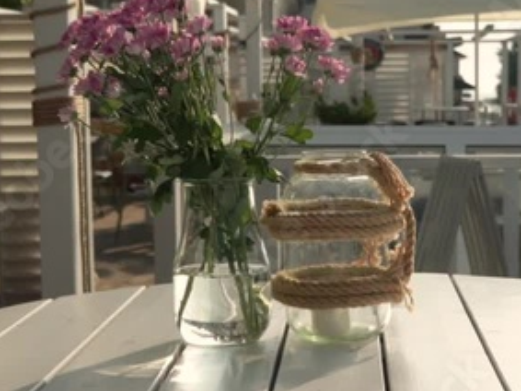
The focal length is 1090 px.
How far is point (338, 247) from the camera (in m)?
1.838
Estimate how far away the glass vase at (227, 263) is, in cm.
175.4
